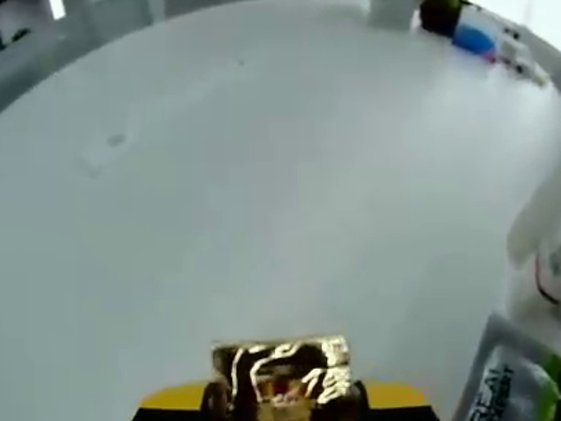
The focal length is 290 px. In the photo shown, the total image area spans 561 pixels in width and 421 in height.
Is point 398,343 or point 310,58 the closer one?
point 398,343

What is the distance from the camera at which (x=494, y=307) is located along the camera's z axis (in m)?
0.140

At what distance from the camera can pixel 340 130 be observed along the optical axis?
250mm

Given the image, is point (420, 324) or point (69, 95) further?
point (69, 95)

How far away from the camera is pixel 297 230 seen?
177 mm

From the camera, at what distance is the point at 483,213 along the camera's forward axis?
19.1 centimetres

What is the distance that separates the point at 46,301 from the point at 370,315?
0.667ft

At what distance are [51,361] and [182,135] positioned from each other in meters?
0.207

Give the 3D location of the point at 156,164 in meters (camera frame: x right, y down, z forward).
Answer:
(-0.100, -0.040, 0.221)

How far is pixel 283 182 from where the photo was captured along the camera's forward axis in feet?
0.670

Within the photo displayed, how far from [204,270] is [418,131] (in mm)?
235

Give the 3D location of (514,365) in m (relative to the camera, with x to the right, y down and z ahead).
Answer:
(0.140, 0.082, 0.112)

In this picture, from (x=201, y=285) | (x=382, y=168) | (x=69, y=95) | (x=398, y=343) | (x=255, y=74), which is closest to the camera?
(x=398, y=343)

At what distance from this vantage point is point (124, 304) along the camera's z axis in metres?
0.143

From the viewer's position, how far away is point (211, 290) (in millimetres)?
149

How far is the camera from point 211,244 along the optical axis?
0.557 feet

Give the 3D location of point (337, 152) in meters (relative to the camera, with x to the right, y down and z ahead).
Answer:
(0.045, -0.047, 0.228)

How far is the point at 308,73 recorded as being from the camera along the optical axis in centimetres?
33.7

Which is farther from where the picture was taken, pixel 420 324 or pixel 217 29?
pixel 217 29

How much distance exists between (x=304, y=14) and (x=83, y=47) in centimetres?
63.1

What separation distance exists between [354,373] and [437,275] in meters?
0.080

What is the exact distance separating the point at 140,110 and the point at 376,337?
0.311 meters

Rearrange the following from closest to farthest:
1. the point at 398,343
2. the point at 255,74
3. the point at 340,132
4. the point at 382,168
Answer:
the point at 398,343, the point at 382,168, the point at 340,132, the point at 255,74
